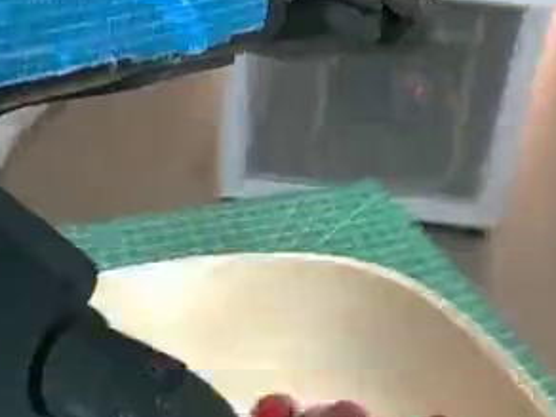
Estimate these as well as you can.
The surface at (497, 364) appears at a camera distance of 0.28 meters.
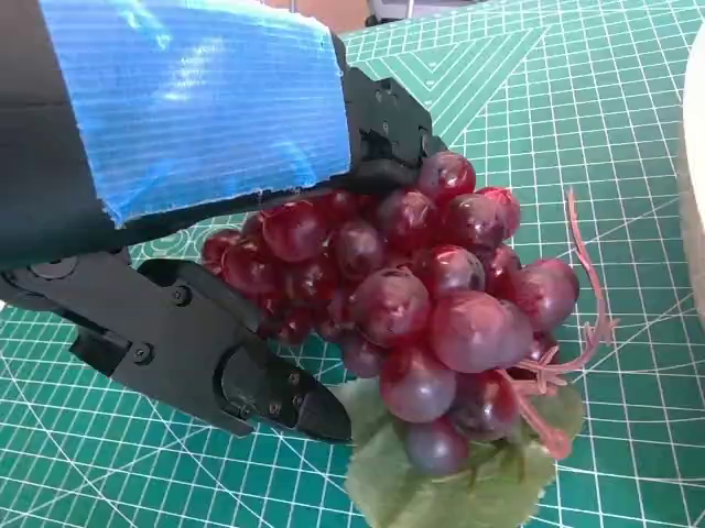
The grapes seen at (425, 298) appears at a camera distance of 0.09 meters.
